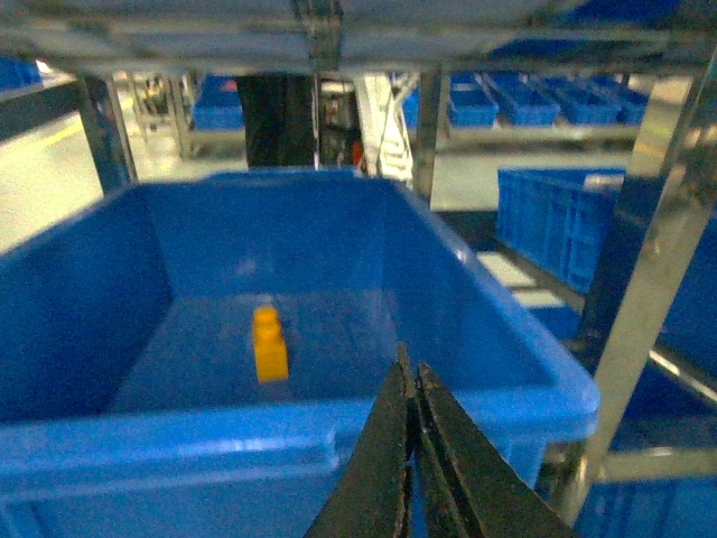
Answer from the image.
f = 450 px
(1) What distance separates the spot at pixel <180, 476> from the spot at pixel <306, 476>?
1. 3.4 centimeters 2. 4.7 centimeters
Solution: 2
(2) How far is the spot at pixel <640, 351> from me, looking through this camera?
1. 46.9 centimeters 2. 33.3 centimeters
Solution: 2
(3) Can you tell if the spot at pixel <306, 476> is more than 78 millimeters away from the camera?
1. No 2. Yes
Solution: 2
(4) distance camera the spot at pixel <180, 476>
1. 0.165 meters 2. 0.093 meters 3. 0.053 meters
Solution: 1
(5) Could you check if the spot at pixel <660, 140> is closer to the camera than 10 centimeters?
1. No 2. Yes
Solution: 1
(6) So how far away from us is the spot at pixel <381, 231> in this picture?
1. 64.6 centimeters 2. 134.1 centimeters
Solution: 1
